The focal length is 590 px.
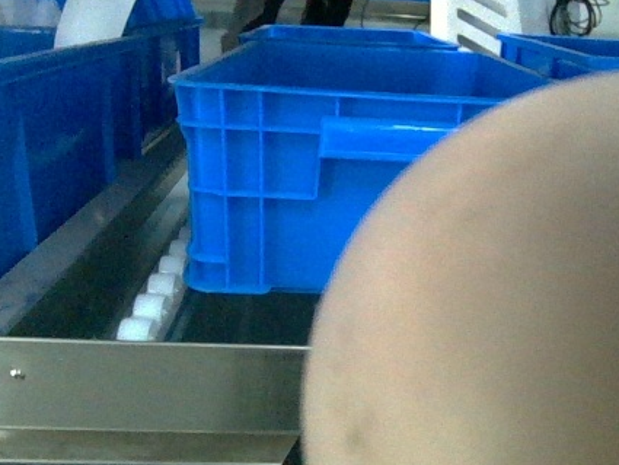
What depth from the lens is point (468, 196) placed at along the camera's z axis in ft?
0.23

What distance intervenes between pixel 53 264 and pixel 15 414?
12.9 cm

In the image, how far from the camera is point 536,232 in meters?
0.06

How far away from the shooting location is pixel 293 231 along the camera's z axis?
0.44m

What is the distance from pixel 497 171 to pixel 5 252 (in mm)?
456

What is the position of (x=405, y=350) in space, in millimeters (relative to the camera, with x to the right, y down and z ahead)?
(11, 14, 67)

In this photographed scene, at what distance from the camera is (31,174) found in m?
0.48

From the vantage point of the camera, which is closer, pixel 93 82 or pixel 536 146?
pixel 536 146

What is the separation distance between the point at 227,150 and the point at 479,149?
1.156 feet

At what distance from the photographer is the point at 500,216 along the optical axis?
66mm

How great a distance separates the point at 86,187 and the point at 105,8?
26.4 centimetres

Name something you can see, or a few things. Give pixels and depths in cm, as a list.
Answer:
- cream tray [580,337]: 5.7 cm

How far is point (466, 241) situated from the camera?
67mm

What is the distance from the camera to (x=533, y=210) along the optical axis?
0.212 ft

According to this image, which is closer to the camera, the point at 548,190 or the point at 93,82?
the point at 548,190

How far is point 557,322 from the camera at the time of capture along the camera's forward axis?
0.06 m

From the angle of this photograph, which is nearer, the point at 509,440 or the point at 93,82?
the point at 509,440

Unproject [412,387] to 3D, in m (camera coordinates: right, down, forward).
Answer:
(0.012, 0.017, 0.065)
